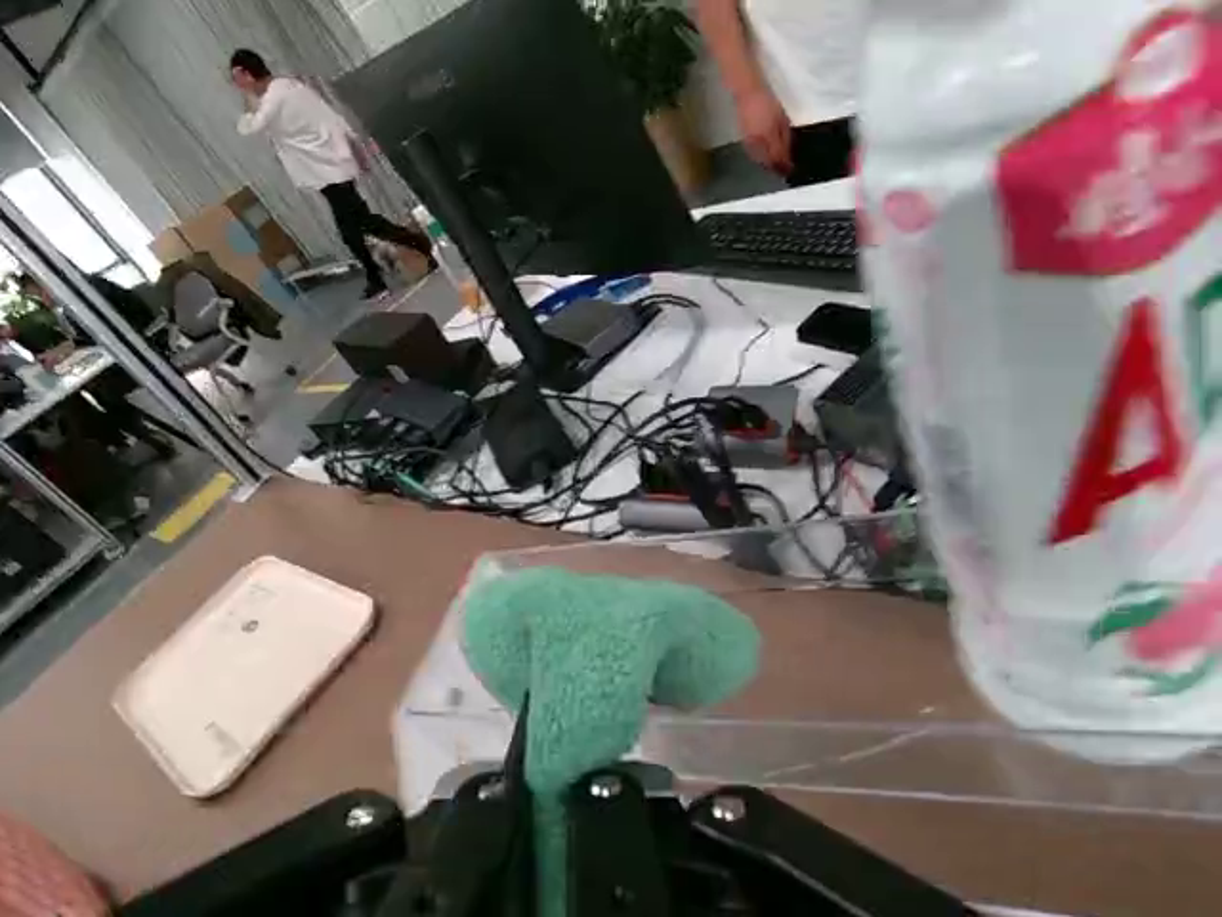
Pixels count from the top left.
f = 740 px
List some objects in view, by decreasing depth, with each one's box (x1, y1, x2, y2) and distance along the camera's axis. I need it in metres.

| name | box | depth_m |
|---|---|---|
| black box | [334, 313, 493, 394] | 0.996 |
| black box | [309, 378, 475, 449] | 0.995 |
| black keyboard | [697, 210, 861, 292] | 0.887 |
| black box | [483, 380, 579, 489] | 0.793 |
| black computer monitor | [338, 0, 705, 388] | 0.764 |
| black smartphone | [798, 302, 874, 355] | 0.695 |
| black box | [815, 346, 905, 472] | 0.552 |
| clear plastic box | [395, 512, 1222, 821] | 0.429 |
| white plastic bottle | [859, 0, 1222, 762] | 0.101 |

